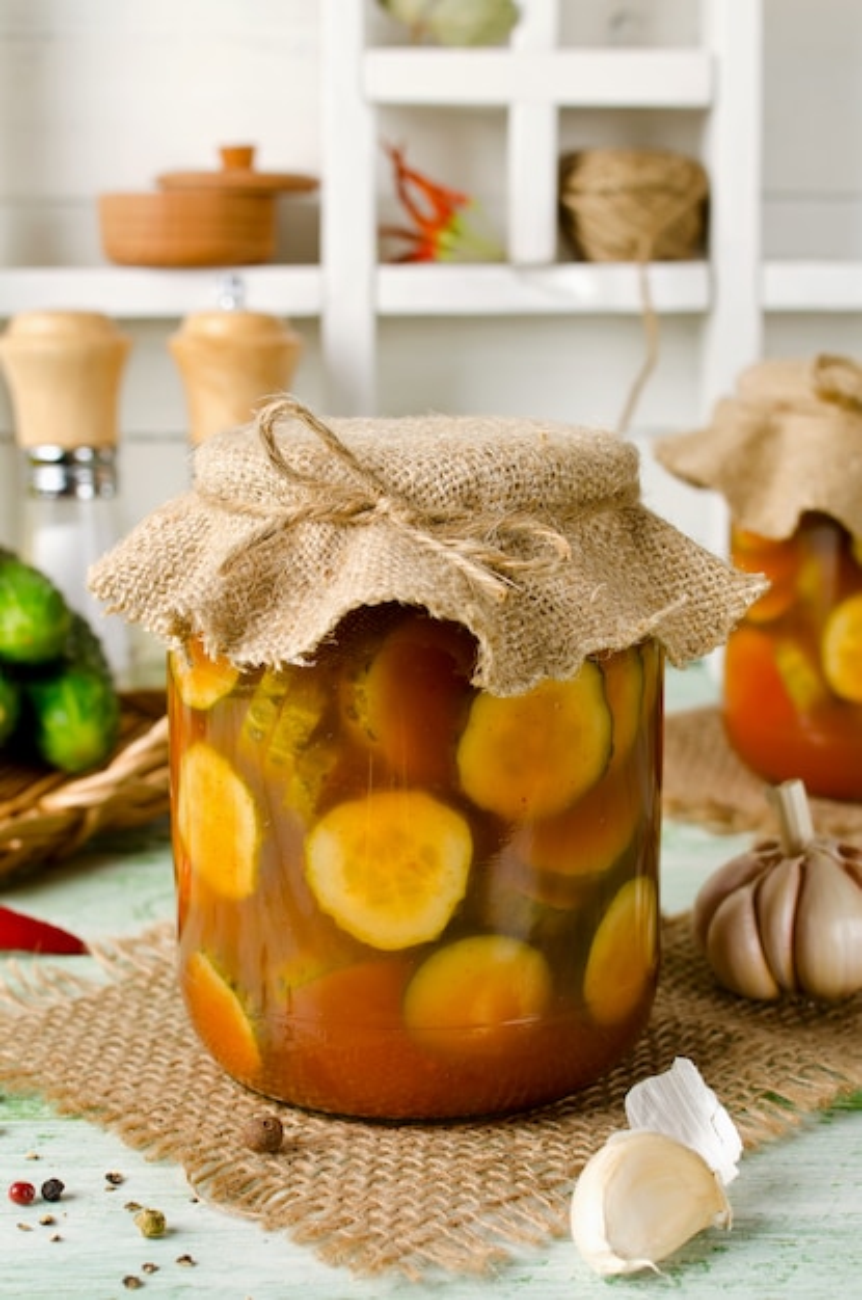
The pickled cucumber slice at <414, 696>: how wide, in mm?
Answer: 31 millimetres
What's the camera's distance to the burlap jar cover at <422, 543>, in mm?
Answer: 509 millimetres
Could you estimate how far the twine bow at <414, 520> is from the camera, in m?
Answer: 0.51 metres
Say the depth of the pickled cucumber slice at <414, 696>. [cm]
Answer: 52 centimetres
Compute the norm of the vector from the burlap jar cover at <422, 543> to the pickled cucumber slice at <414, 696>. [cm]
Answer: 3 centimetres
